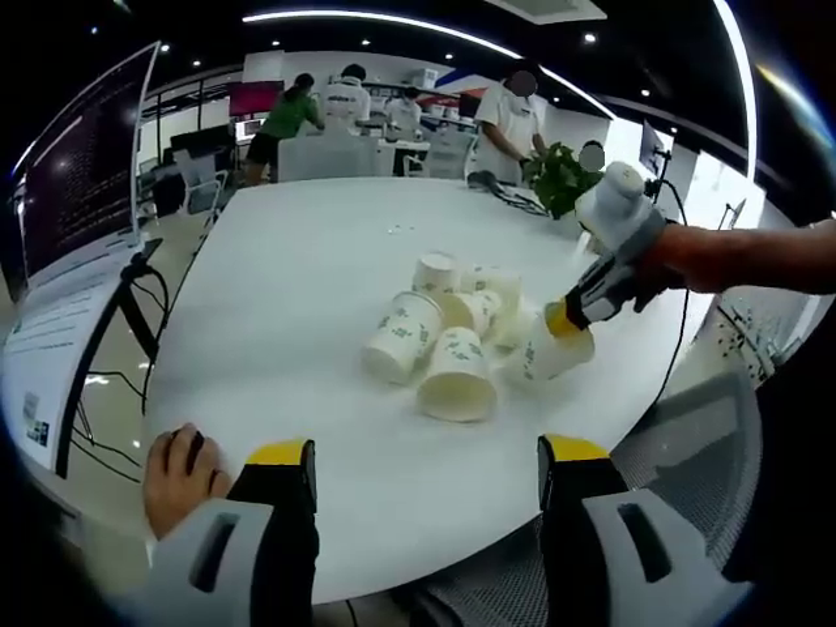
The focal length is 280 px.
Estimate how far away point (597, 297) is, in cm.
22.6
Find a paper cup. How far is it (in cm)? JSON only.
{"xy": [457, 392], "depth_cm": 26.0}
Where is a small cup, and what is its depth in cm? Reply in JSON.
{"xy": [472, 312], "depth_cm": 31.0}
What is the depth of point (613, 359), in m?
0.378
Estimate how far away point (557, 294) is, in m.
0.508
